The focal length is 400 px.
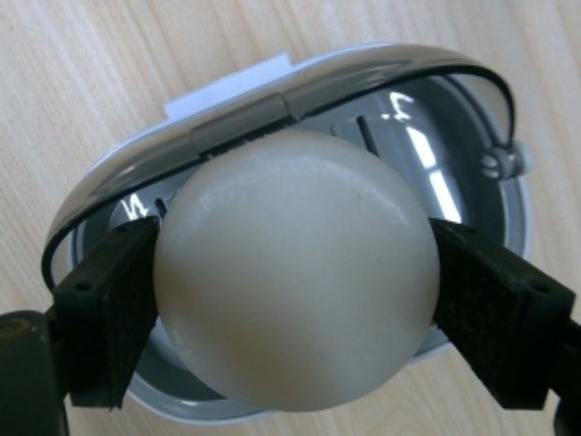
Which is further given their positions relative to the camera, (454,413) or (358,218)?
(454,413)

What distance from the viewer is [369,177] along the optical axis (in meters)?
0.076

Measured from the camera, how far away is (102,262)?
0.071 meters

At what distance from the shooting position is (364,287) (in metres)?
0.078

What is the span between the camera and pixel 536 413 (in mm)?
197

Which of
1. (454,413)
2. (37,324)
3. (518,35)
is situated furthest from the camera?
(454,413)

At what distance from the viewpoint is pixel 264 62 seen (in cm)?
13.8

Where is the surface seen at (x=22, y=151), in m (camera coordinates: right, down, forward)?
(-0.099, -0.024, 0.137)

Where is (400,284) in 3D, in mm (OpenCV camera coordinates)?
(21, 13, 79)

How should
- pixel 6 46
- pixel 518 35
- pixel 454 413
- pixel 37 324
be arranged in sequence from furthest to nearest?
1. pixel 454 413
2. pixel 518 35
3. pixel 6 46
4. pixel 37 324

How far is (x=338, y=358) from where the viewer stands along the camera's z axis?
0.259 ft

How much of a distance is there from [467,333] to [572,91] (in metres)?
0.124

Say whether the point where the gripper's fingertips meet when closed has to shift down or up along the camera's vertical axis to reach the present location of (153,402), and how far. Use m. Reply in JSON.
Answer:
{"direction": "down", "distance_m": 0.050}

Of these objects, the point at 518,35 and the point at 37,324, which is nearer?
the point at 37,324

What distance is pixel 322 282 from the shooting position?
0.249 feet

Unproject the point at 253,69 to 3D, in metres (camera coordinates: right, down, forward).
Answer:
(-0.013, -0.052, 0.138)

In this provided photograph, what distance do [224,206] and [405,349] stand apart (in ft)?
0.153

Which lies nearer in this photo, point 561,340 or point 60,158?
point 561,340

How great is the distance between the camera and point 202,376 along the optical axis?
8.1 centimetres

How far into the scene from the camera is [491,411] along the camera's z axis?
0.194m

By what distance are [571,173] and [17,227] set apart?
219mm

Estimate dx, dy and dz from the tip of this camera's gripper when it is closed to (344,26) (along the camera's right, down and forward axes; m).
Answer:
(0.019, -0.074, 0.027)

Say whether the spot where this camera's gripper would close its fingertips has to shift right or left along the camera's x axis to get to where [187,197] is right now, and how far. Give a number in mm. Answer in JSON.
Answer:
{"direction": "left", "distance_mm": 19}

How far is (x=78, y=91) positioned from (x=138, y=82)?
2.2cm

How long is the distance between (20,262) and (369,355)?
14.0 cm

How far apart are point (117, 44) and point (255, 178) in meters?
0.096

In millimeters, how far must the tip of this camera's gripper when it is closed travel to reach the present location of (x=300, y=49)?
71
